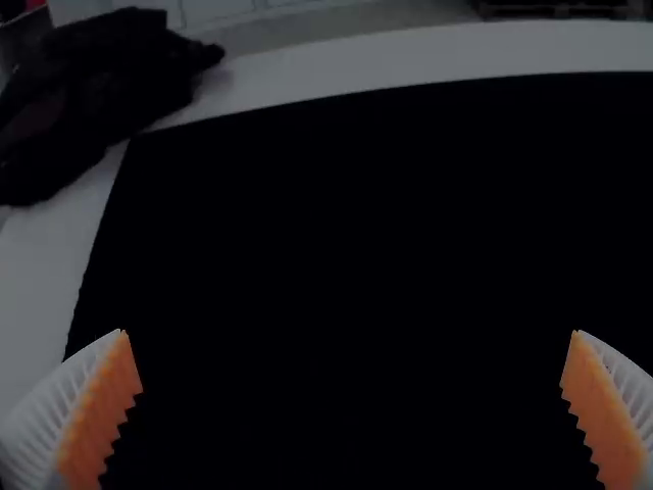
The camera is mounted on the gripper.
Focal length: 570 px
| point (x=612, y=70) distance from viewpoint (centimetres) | 80.4 |
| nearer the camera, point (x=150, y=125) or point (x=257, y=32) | point (x=150, y=125) |
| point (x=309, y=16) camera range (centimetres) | 303.8 |
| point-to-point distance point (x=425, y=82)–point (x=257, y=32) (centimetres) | 249.3 |
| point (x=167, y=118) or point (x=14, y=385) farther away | point (x=167, y=118) |
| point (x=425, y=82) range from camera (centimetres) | 79.2 |
